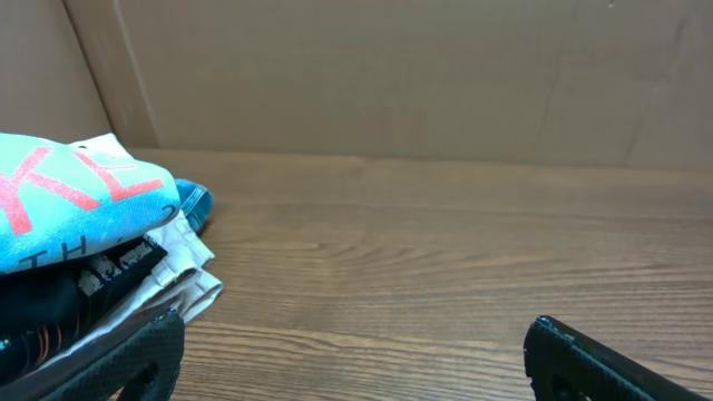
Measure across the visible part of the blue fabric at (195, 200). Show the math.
Actual size ≈ 5.1 cm
Edges: (185, 179), (205, 219)
Size in pixels = √((205 - 185)² + (219 - 179)²) = 45 px
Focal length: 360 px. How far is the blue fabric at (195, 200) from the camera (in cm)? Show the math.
Depth = focal length × actual size / size in pixels = 360 × 5.1 / 45 = 40.8 cm
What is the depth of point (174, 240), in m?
0.303
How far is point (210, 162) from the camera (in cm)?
60.2
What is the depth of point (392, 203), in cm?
48.4
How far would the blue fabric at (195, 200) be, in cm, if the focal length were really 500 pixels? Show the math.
Depth = focal length × actual size / size in pixels = 500 × 5.1 / 45 = 56.7 cm
